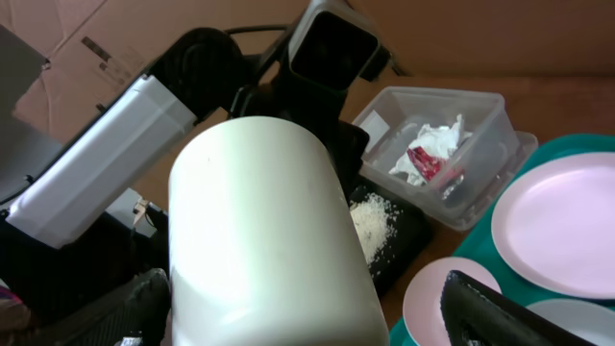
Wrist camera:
Does the end effector need a leftward or rightward shift to align with the pale pink-white plate located at [553, 212]?
Options: right | left
Answer: right
Along the gripper's pointing direction, would the pale pink-white plate located at [553, 212] lie beyond a 130 millimeters advance?
Options: Yes | No
Answer: Yes
